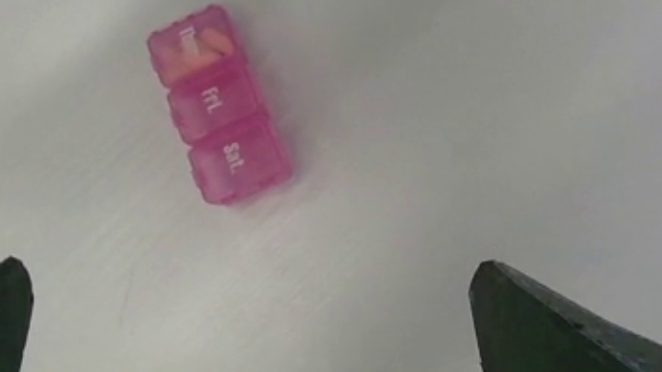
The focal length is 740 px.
Operator: Ignore everything else; how wide is the pink translucent pill box? (in centimeters) Return JSON.
Robot: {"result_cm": 4.0}
Operator: How much does the pink translucent pill box measure along its longest side? (in centimeters) Return JSON.
Robot: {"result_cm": 8.7}
Operator: How far does the pink translucent pill box lie from the point of view of this shot? (in centimeters) Return JSON.
Robot: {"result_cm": 31.8}
